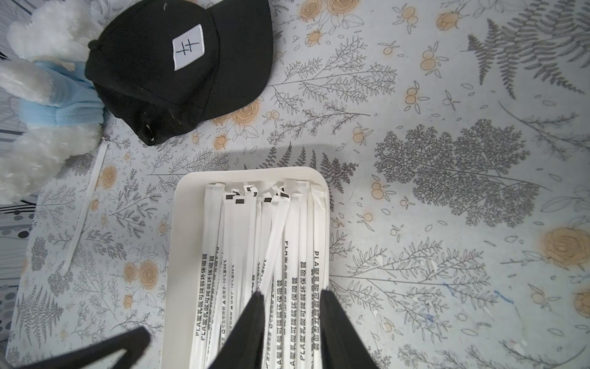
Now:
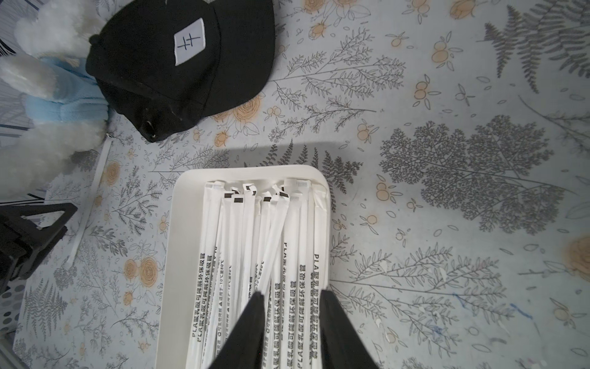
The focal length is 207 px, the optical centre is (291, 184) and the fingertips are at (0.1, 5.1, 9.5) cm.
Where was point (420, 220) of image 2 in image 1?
[412, 217]
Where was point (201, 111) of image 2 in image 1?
[200, 115]
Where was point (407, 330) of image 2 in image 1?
[402, 319]
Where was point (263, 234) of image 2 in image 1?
[264, 234]
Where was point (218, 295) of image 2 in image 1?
[221, 294]
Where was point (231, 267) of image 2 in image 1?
[234, 266]
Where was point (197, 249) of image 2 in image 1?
[199, 250]
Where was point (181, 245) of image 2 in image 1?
[182, 246]
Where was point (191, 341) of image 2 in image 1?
[194, 340]
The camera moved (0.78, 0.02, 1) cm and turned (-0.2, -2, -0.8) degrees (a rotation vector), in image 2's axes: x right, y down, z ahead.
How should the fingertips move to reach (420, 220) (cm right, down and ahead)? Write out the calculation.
Match in image 1: (412, 217)
Lens distortion: small
Corrected for the turn = (412, 217) rotated by (0.2, 2, 0.8) degrees = (421, 219)
Disparity in x = 421 − 420 = 1 px, too small to triangulate
Depth by eye ≈ 18.4 cm
Right of the camera ≈ 11.4 cm
Down from the camera ≈ 3.0 cm
Offset = (right, down, depth) − fingertips = (11.4, 3.0, 18.4) − (0.1, 5.1, 9.5) = (11.3, -2.1, 8.9) cm
Between the fingers? no
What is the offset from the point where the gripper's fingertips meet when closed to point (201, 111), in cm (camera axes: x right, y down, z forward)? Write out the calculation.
Match in image 1: (200, 115)
Lens distortion: small
Corrected for the turn = (200, 115) rotated by (0.2, 2, 0.8) degrees = (209, 114)
Disparity in x = 209 − 201 = 8 px, too small to triangulate
Depth by eye ≈ 27.6 cm
Right of the camera ≈ -12.1 cm
Down from the camera ≈ -9.0 cm
Offset = (right, down, depth) − fingertips = (-12.1, -9.0, 27.6) − (0.1, 5.1, 9.5) = (-12.2, -14.1, 18.1) cm
Between the fingers? no
